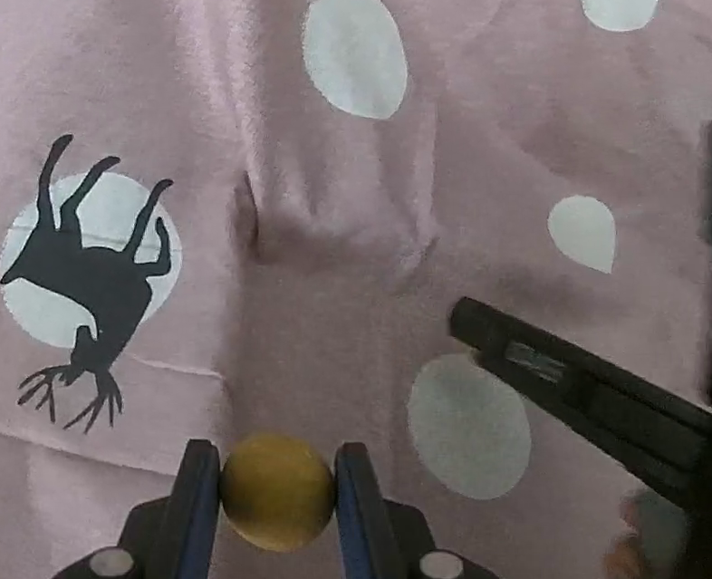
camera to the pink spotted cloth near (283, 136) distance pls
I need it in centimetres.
22.0 cm
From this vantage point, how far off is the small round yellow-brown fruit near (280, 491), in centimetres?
11.1 cm
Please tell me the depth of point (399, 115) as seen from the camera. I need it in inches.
10.5 in
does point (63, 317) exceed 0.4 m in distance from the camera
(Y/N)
N
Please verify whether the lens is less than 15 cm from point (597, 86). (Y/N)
N
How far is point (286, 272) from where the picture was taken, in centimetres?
24.0 cm
